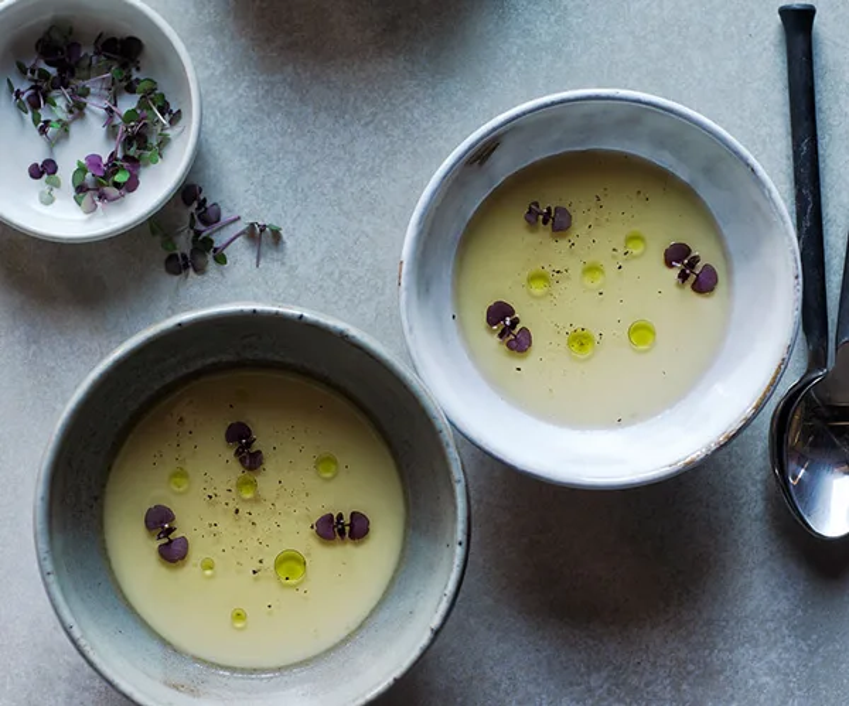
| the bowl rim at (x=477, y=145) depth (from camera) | 0.72 m. |
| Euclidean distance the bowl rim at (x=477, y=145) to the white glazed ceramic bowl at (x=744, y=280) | 0.11 m. |
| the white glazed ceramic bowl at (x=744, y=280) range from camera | 0.74 m. |
